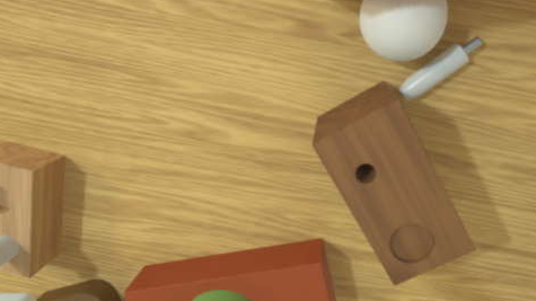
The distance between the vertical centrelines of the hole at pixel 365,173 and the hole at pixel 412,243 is 4.3 cm.
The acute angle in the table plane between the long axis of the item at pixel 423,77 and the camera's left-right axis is 39°.
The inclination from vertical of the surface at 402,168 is 90°.
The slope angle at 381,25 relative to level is 37°.
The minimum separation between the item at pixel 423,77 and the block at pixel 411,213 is 0.5 cm.
